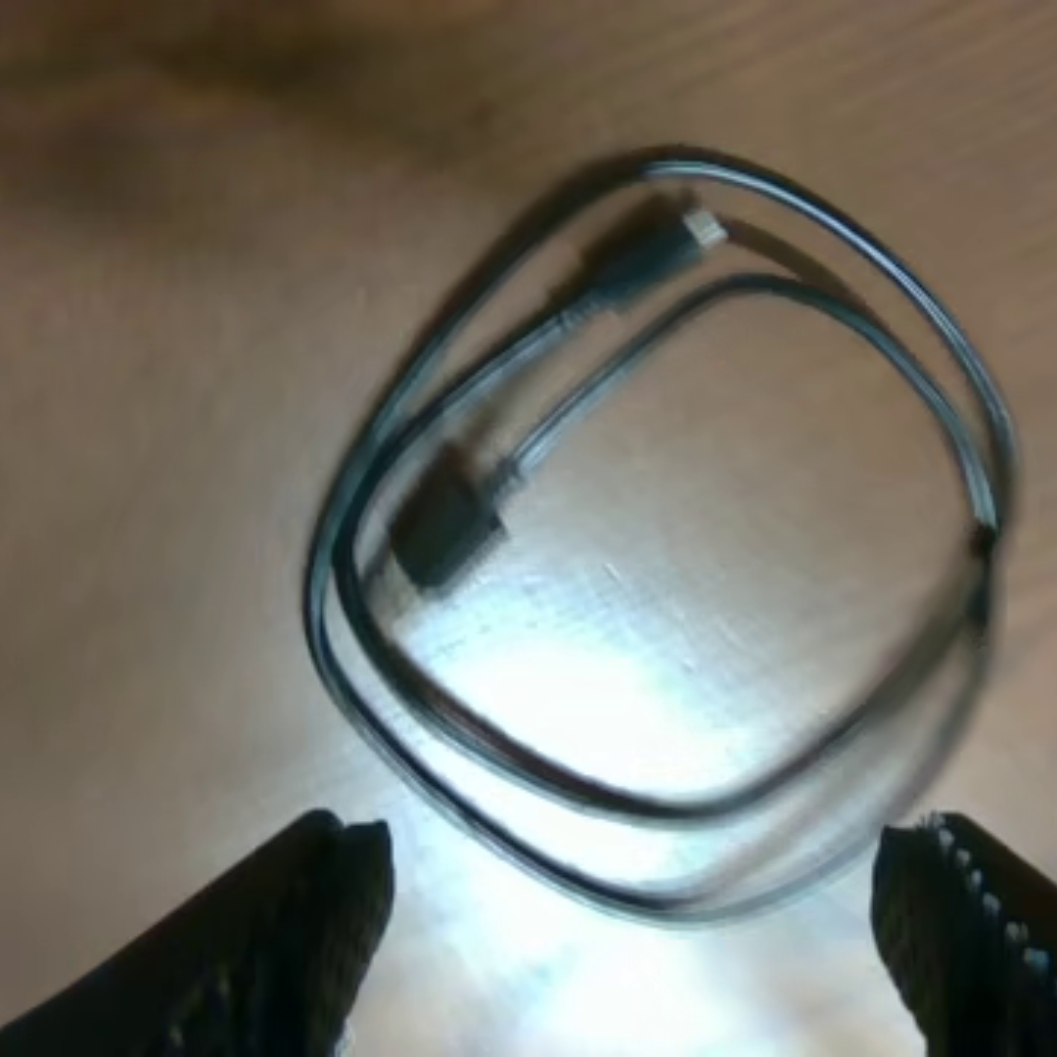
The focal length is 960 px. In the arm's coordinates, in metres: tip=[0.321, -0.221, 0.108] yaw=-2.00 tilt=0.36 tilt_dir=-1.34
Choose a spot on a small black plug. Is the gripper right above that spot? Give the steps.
Small black plug: pixel (444, 527)
Spot straight below the gripper: (479, 564)
Offset right in the image: about -0.007 m
Offset up in the image: about 0.008 m
Image right, in the arm's axes = (cos(yaw), sin(yaw)) = (cos(-2.00), sin(-2.00)) = (-0.416, -0.909)
Image up, in the arm's axes = (-sin(yaw), cos(yaw)) = (0.909, -0.416)
Move = offset right * image right + offset up * image up = -0.007 * (-0.416, -0.909) + 0.008 * (0.909, -0.416) = (0.010, 0.003) m
New position = tip + move = (0.321, -0.221) + (0.010, 0.003) = (0.331, -0.218) m
Distance to move = sqrt(0.010^2 + 0.003^2) = 0.010 m
Lined up (within 0.02 m)? 0.010 < 0.02, so yes
